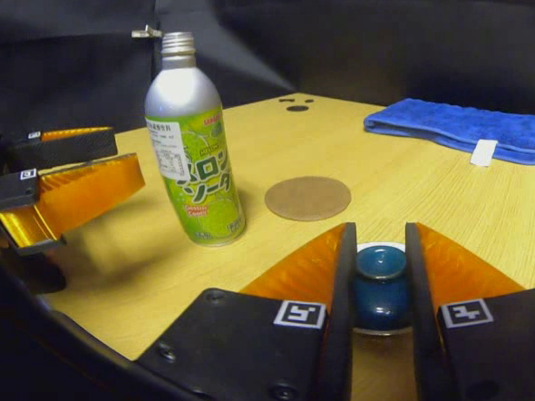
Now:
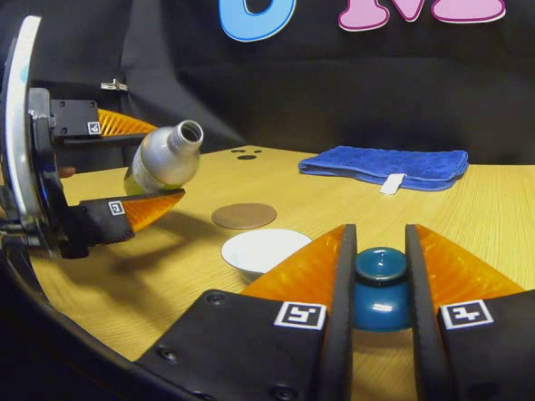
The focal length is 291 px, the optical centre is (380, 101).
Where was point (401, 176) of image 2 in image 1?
[493, 143]
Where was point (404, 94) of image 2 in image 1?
[494, 47]
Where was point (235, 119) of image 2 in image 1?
[284, 64]
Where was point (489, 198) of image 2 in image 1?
out of view
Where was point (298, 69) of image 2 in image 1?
[366, 10]
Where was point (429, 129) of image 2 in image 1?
[517, 89]
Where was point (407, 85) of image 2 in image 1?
[499, 36]
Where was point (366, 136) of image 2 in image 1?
[442, 91]
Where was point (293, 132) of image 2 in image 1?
[354, 80]
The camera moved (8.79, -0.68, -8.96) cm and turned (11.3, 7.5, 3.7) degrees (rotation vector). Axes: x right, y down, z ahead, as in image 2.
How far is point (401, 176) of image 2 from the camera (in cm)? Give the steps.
In image 1: (493, 143)
Lens distortion: too large to triangulate
Depth ≈ 52.5 cm
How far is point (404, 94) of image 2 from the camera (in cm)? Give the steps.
In image 1: (494, 47)
Lens distortion: too large to triangulate
Depth ≈ 64.3 cm
